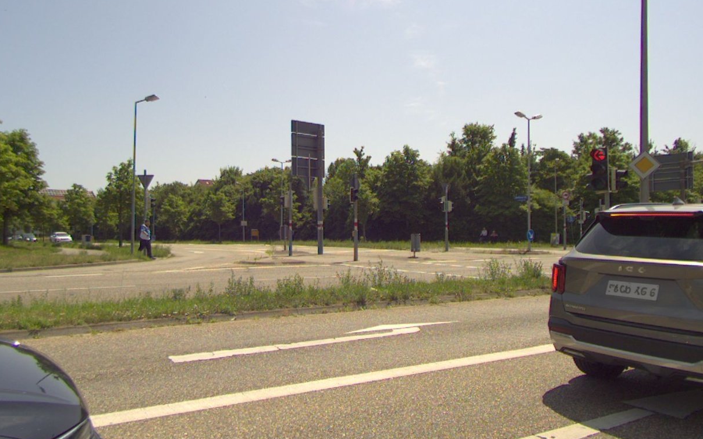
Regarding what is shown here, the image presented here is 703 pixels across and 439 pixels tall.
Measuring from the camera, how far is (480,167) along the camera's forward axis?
6026 cm

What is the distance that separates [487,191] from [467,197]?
237cm

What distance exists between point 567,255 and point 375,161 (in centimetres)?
7324

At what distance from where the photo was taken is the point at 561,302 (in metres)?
5.41

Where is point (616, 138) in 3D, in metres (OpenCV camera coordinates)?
(29.88, -8.93, 69.53)

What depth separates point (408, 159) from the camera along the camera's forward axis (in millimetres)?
62905

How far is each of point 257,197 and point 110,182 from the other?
2572 centimetres

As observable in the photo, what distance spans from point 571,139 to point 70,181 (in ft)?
182

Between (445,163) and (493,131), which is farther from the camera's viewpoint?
(493,131)

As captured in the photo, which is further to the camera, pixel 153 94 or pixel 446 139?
pixel 446 139

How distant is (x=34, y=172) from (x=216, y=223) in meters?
37.6

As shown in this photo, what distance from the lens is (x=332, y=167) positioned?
78.6m

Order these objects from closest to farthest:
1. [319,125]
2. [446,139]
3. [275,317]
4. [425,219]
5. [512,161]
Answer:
[275,317], [319,125], [512,161], [425,219], [446,139]

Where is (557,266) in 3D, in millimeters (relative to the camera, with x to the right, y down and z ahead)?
(1869, 412, 5530)

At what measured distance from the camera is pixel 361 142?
7293cm

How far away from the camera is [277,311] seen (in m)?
8.99

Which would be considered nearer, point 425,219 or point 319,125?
point 319,125

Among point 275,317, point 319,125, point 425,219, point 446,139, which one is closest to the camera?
point 275,317

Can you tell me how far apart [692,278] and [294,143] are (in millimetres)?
25941

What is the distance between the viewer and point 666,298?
15.4 ft

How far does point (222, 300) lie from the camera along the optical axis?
28.8 ft

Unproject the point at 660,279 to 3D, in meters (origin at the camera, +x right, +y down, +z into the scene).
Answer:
(2.39, 0.45, 4.80)

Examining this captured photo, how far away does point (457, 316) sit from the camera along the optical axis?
360 inches
